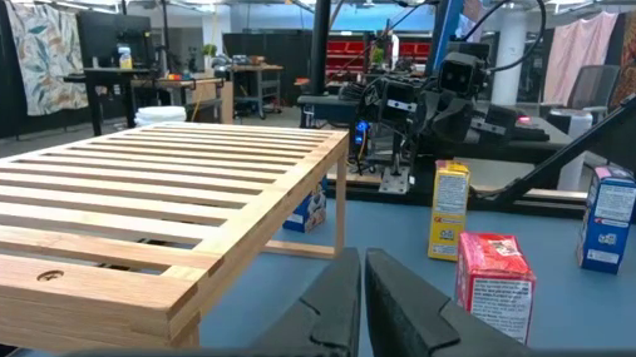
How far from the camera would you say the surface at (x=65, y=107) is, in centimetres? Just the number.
564.3
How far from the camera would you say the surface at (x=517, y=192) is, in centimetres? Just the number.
71.4
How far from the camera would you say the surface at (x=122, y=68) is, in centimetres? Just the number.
412.3
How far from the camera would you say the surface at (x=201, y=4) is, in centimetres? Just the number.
496.5
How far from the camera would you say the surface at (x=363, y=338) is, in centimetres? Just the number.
37.4
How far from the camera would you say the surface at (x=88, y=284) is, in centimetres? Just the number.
14.9
